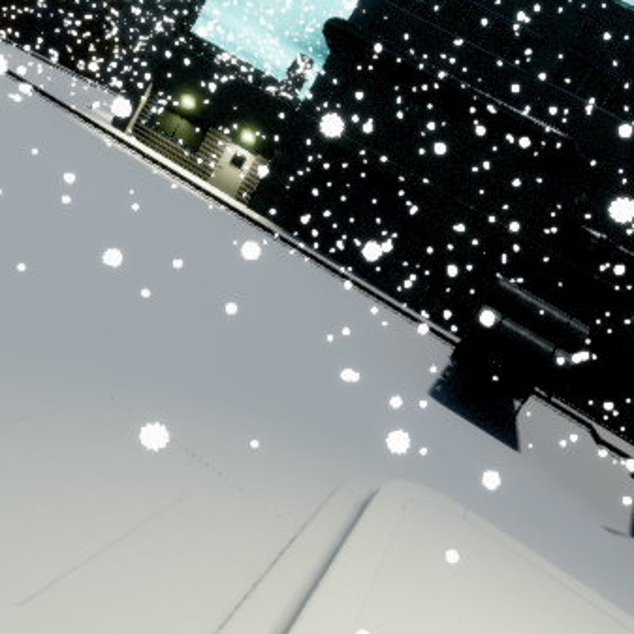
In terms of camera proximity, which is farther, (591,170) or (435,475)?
(591,170)

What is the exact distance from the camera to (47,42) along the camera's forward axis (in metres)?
54.2

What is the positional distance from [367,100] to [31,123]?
13147mm

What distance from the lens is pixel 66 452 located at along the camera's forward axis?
524 cm

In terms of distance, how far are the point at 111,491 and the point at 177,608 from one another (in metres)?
1.17

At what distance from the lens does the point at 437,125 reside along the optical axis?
81.4 feet

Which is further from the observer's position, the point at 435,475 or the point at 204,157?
the point at 204,157

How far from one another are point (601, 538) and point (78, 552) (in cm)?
922

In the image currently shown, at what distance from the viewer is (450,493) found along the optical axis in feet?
28.6

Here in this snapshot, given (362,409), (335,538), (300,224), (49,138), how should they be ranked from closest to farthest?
1. (335,538)
2. (362,409)
3. (49,138)
4. (300,224)

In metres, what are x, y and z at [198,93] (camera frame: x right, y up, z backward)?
(-5.35, 10.49, -28.07)

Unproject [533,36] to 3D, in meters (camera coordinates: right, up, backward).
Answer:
(9.07, 11.73, -23.50)

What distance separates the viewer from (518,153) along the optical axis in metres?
23.8

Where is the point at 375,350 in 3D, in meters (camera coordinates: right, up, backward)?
(1.53, -0.79, -14.96)

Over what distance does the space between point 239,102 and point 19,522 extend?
84.6 ft

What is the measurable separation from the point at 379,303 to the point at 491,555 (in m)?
16.5

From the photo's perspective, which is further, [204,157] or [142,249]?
[204,157]

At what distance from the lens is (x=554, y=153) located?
74.2ft

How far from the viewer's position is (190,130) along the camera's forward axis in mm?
28402

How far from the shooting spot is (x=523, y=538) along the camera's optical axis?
8522 mm

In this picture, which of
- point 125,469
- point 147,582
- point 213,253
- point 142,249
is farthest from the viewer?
point 213,253

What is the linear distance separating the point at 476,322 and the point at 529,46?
16350mm

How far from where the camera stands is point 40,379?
6.06 metres
